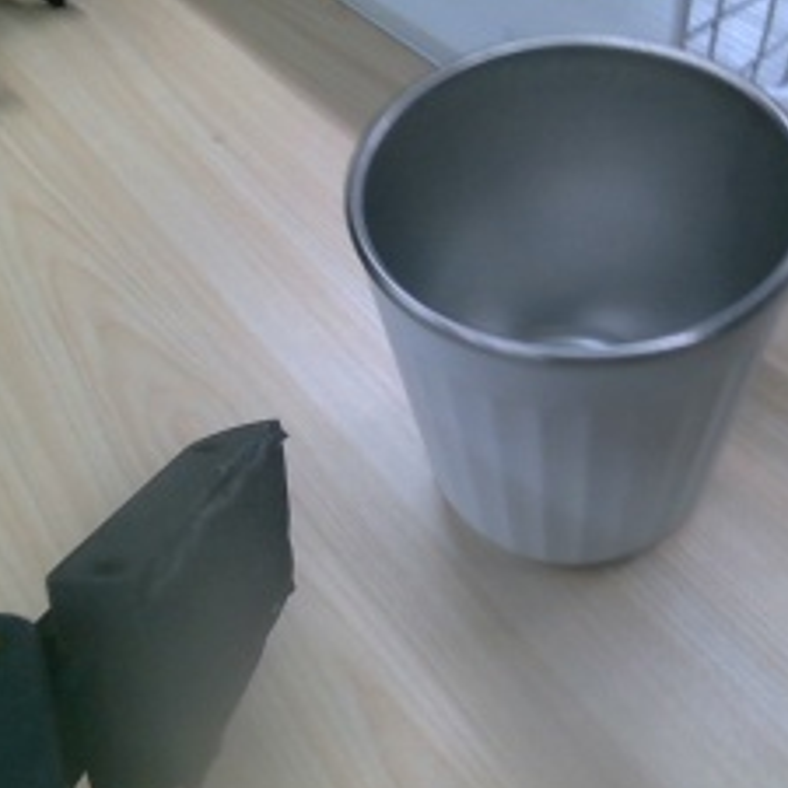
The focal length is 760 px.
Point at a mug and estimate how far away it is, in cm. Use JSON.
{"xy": [604, 295], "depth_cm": 21.6}
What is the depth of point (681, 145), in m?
0.17
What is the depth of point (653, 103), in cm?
16.7
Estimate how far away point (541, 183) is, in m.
0.19
